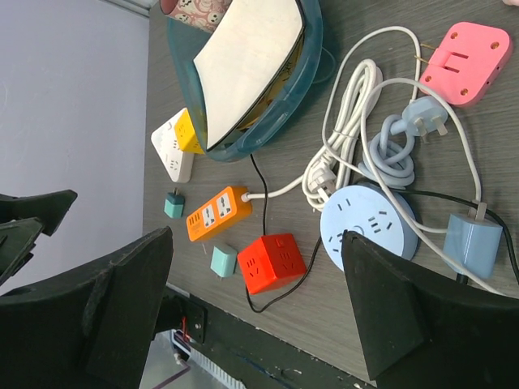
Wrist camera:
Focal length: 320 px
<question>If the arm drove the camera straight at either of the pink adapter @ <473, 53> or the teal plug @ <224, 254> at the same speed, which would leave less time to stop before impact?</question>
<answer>the pink adapter</answer>
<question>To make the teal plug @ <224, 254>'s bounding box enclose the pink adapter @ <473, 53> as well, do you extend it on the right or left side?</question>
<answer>right</answer>
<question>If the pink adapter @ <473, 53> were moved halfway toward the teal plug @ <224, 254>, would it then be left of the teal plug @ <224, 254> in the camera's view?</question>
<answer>no</answer>
